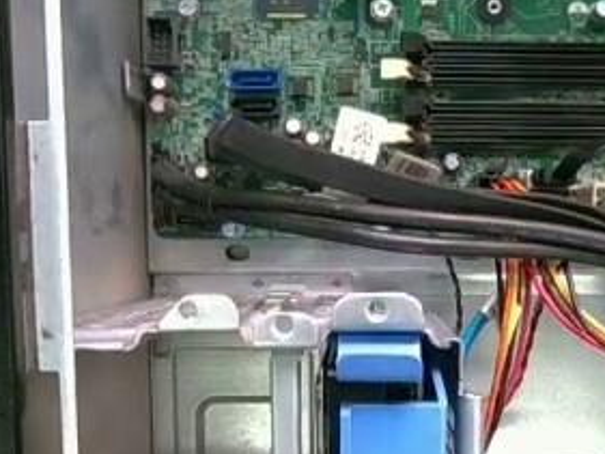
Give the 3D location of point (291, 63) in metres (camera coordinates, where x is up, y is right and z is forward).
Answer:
(0.056, -0.003, 0.305)

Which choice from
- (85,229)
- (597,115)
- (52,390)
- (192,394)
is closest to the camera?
(52,390)

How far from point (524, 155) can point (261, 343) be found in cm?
16.4

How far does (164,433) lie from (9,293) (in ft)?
0.596

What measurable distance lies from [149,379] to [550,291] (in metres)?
0.156

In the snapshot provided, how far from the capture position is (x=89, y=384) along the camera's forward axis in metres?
0.246

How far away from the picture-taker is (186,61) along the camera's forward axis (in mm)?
307

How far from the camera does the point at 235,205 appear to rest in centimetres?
25.2

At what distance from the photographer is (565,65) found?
29.6 centimetres

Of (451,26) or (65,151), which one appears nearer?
(65,151)

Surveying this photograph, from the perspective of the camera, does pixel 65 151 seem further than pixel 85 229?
No

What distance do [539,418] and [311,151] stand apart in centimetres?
15.0

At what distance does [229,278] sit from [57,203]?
0.161m

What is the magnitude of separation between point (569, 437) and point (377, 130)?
156 millimetres

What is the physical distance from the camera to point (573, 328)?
0.772 ft

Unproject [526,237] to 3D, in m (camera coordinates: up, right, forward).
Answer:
(-0.003, 0.063, 0.235)

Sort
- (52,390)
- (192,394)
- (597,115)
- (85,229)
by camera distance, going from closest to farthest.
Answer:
(52,390)
(85,229)
(597,115)
(192,394)

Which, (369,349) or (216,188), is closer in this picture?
(369,349)

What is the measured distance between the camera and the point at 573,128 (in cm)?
29.1

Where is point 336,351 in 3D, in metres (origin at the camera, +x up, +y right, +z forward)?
(-0.024, 0.007, 0.163)

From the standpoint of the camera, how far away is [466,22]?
0.989 ft

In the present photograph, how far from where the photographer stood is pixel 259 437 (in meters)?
0.319

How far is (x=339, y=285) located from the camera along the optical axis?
1.027 feet
